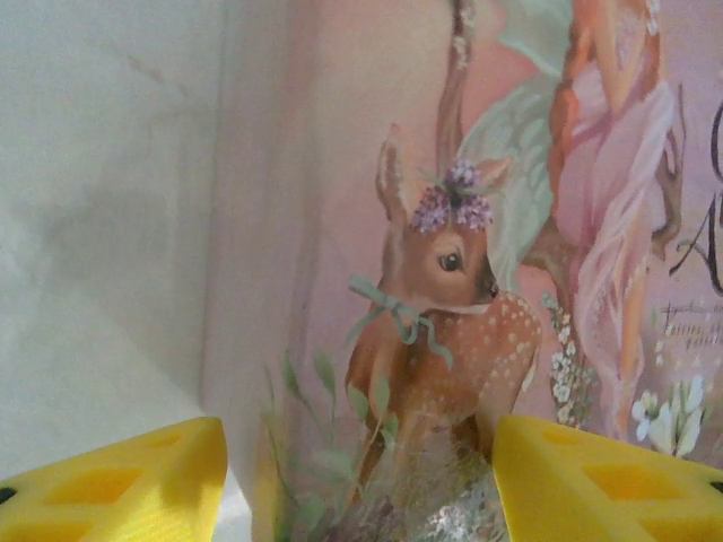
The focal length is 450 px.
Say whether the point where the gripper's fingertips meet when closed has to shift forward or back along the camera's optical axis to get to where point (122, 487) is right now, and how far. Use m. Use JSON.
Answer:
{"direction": "back", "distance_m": 0.022}

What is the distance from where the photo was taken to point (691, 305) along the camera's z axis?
0.118 meters

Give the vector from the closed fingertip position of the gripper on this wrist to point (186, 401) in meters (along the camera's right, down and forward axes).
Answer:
(-0.055, 0.007, 0.050)

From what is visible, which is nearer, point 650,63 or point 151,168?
point 650,63

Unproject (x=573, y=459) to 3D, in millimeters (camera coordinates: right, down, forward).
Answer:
(35, 30, 71)

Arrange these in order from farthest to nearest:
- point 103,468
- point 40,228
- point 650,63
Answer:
point 40,228 > point 650,63 > point 103,468

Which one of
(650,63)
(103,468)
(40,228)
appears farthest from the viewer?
(40,228)

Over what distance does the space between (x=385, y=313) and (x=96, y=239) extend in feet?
0.313

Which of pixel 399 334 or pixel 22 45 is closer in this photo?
pixel 399 334

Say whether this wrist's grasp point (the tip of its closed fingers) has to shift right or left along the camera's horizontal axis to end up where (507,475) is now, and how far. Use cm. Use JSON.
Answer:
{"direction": "right", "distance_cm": 2.9}

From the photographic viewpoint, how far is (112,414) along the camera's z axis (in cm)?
13.3

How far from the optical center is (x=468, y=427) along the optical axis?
0.084 meters

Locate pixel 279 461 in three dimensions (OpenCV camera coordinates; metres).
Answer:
(-0.013, 0.033, 0.077)

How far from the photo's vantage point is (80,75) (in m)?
0.122

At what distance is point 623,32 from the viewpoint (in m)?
0.094

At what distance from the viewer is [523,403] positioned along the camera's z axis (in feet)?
0.293

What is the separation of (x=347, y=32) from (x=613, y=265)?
76mm

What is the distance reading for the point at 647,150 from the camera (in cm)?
10.2

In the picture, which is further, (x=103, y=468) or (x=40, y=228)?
(x=40, y=228)

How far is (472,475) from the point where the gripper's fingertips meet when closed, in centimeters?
2.4

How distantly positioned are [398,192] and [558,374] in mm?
53

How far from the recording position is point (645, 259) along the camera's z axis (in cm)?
10.7

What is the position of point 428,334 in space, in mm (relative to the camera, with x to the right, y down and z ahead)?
(13, 11, 80)

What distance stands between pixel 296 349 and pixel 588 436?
0.178 ft

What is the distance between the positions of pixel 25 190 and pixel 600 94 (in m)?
0.144

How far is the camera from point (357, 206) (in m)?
0.076

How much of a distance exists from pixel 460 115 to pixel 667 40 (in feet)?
0.204
